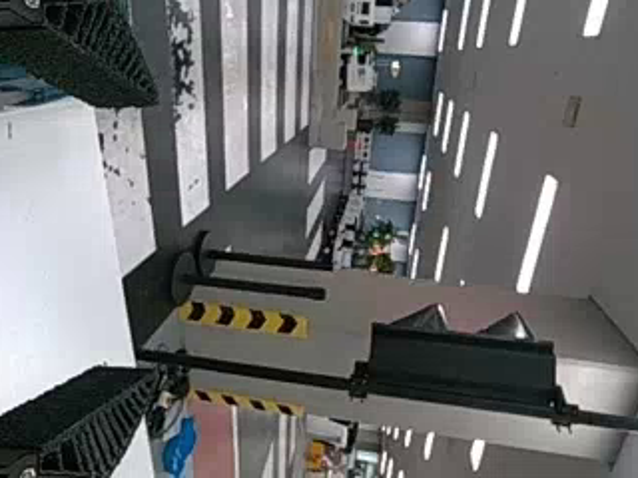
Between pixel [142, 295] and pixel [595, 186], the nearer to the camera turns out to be pixel [142, 295].
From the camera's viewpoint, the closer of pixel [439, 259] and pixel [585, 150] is pixel [585, 150].
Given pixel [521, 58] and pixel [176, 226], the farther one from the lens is pixel [521, 58].
